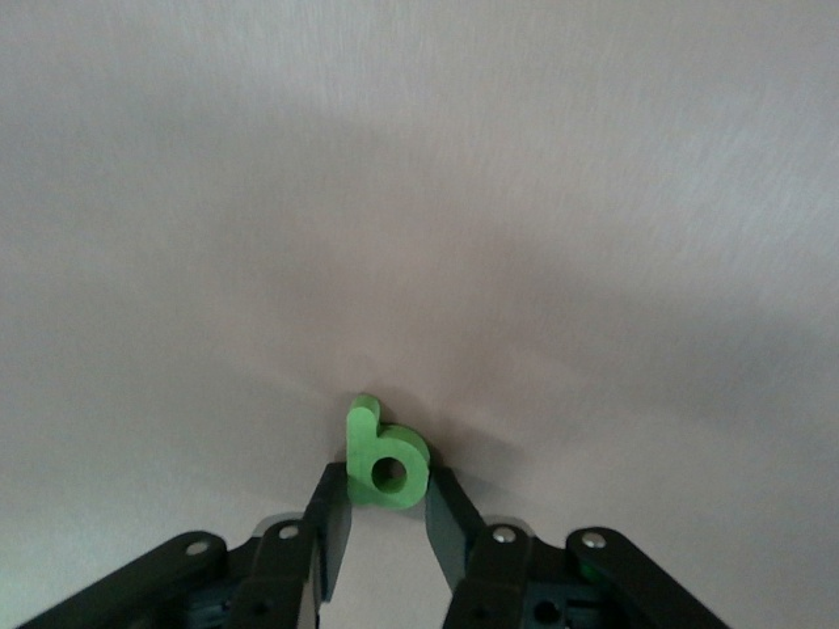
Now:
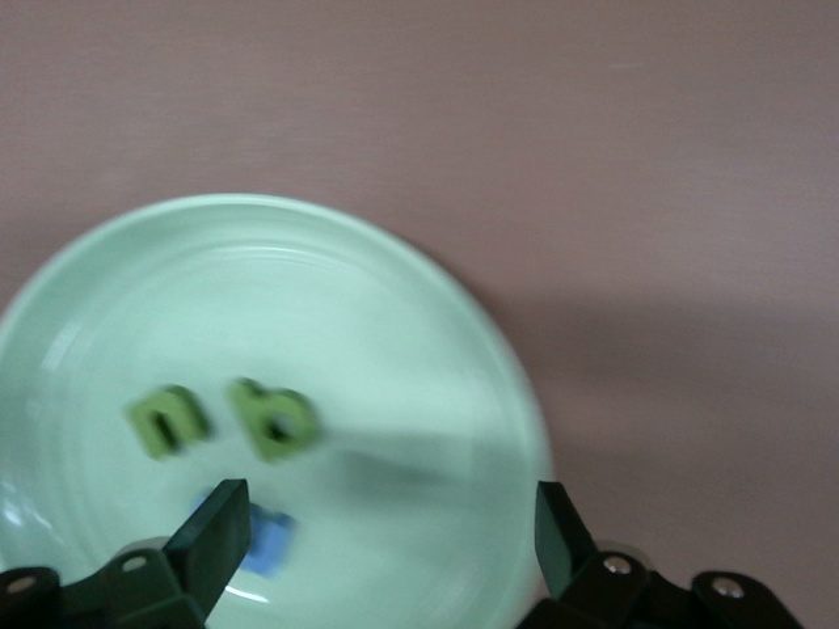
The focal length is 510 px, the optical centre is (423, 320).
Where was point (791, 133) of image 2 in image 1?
out of view
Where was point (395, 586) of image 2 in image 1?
out of view
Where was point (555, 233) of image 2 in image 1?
out of view
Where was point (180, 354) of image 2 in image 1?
out of view
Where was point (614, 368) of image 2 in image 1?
out of view
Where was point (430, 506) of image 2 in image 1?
out of view
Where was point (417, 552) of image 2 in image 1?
out of view
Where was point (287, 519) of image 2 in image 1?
out of view
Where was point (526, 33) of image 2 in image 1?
out of view
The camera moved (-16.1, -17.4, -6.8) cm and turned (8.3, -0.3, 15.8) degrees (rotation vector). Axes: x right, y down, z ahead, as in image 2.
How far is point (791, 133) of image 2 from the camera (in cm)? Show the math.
Same point in image 1: out of view, so can't triangulate
Depth ≈ 17.2 cm
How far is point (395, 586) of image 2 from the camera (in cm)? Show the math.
Same point in image 1: out of view, so can't triangulate
Depth ≈ 19.7 cm
